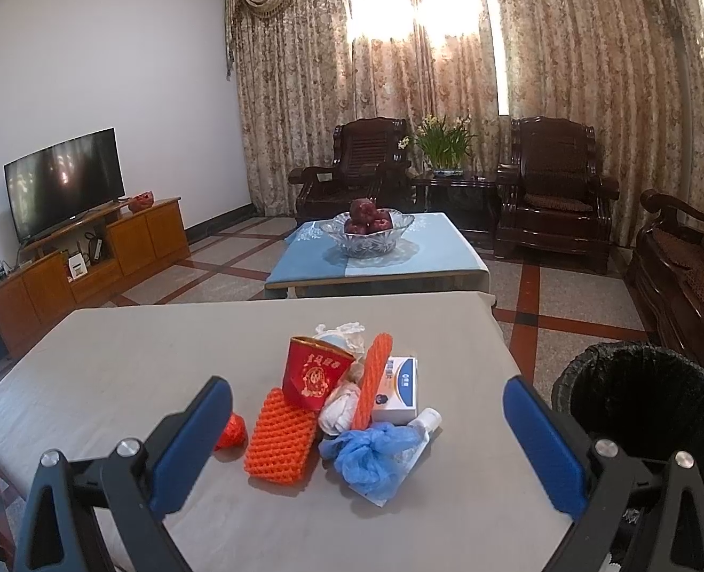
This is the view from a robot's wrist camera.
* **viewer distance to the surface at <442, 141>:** 213.7 centimeters
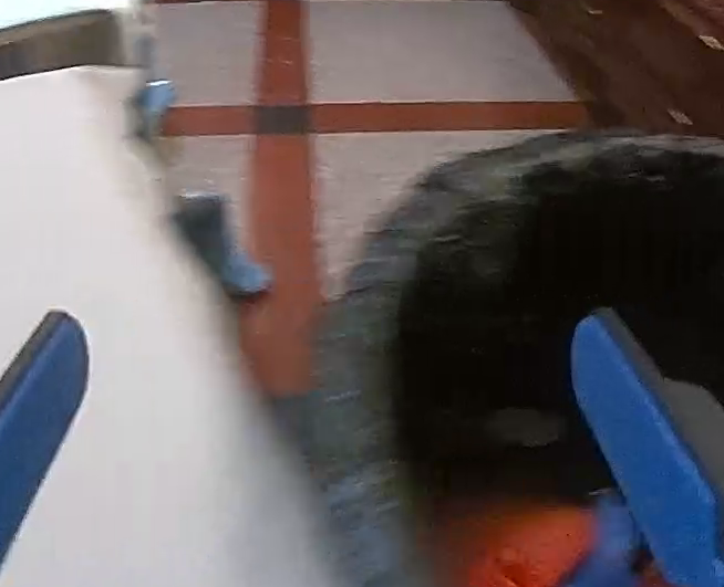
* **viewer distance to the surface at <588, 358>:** 11.2 centimeters
